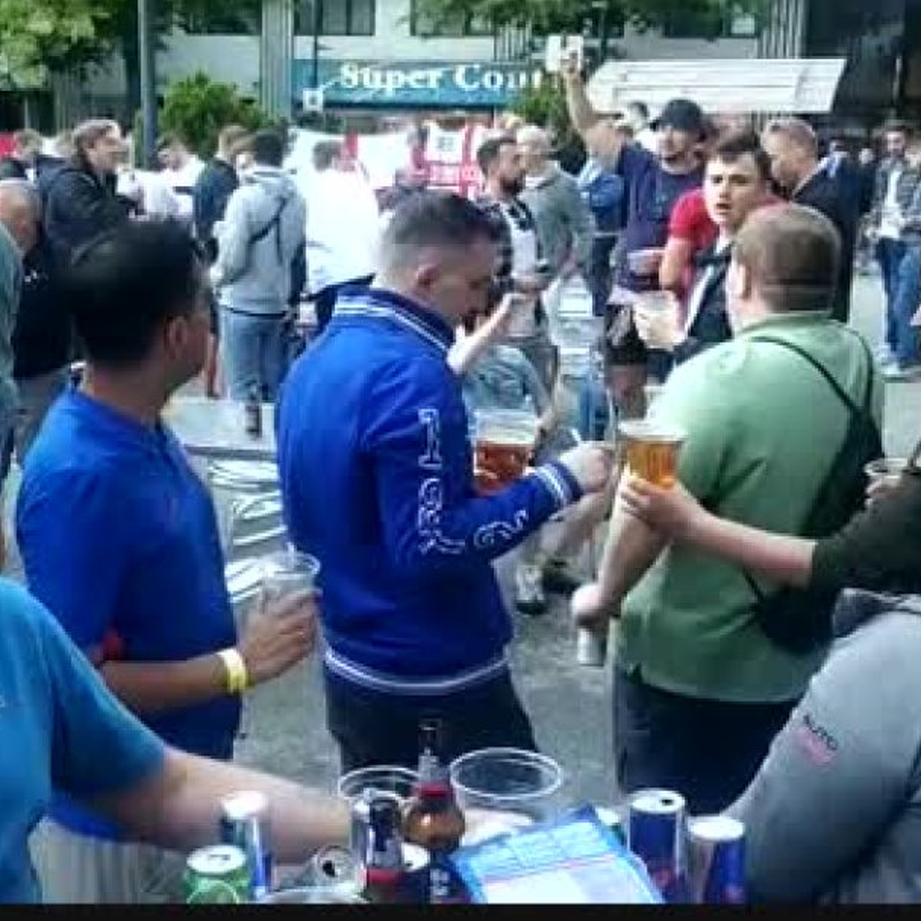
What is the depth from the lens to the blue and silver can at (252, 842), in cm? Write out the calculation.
Edge pixels: (243, 791), (254, 900)
Real size across the view ≈ 14.3 cm
Size in pixels = √((254 - 243)² + (900 - 791)²) = 110 px
Focal length ≈ 1500 px
Depth = focal length · real size / size in pixels = 1500 · 14.3 / 110 = 195.0 cm
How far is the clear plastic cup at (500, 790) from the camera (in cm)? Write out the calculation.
Edge pixels: (449, 778), (566, 778)
Real size across the view ≈ 16.7 cm
Size in pixels = 566 - 449 = 117 px
Depth = focal length · real size / size in pixels = 1500 · 16.7 / 117 = 214.1 cm
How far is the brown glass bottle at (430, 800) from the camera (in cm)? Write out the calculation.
Edge pixels: (433, 719), (433, 902)
Real size across the view ≈ 23.9 cm
Size in pixels = 902 - 719 = 183 px
Depth = focal length · real size / size in pixels = 1500 · 23.9 / 183 = 195.9 cm
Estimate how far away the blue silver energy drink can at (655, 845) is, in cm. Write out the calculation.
Edge pixels: (669, 790), (667, 901)
Real size across the view ≈ 13.6 cm
Size in pixels = √((669 - 667)² + (901 - 790)²) = 111 px
Depth = focal length · real size / size in pixels = 1500 · 13.6 / 111 = 183.8 cm
